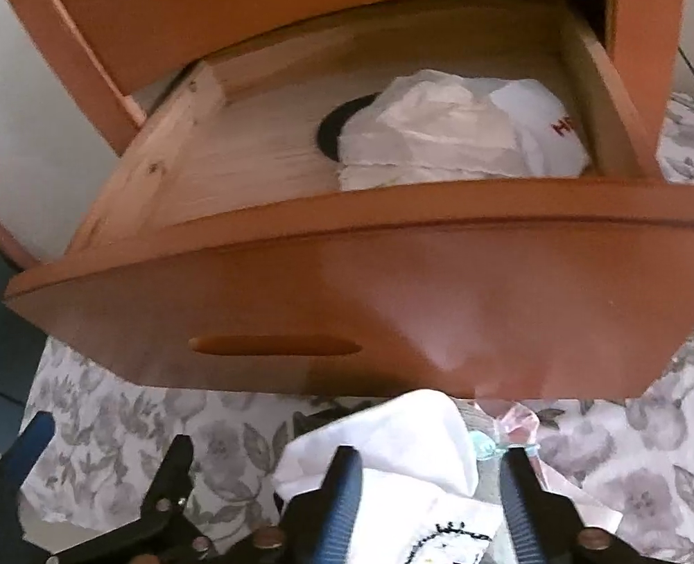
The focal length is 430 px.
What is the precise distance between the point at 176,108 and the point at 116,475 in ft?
1.371

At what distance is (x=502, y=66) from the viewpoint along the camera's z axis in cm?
32.5

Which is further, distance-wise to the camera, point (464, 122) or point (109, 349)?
point (109, 349)

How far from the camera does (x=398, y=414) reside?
0.190 metres

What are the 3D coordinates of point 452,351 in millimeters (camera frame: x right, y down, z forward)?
(45, 30, 176)

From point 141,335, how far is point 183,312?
0.057 metres

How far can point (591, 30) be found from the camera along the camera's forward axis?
0.218m

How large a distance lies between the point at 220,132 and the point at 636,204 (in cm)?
39.1

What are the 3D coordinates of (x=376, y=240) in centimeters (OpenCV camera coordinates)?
(0.8, -1.2, 12.3)

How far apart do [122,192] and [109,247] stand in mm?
171

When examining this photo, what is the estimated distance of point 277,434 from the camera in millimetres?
391

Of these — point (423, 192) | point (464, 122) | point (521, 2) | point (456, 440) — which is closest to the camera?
point (423, 192)

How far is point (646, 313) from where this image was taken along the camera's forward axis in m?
0.122

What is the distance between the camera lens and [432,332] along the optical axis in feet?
0.544

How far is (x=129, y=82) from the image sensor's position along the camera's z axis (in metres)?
0.313

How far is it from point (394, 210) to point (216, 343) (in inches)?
5.43

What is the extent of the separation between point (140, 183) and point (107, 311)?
0.171 m

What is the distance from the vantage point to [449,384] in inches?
8.23

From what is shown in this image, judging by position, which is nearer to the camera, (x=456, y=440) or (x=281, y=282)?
(x=281, y=282)

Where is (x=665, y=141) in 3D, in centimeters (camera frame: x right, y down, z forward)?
(40.7, -21.0, 42.9)

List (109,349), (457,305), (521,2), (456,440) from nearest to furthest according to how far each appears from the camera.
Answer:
(457,305) < (456,440) < (109,349) < (521,2)

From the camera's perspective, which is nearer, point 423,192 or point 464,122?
point 423,192

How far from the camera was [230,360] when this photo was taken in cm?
23.3
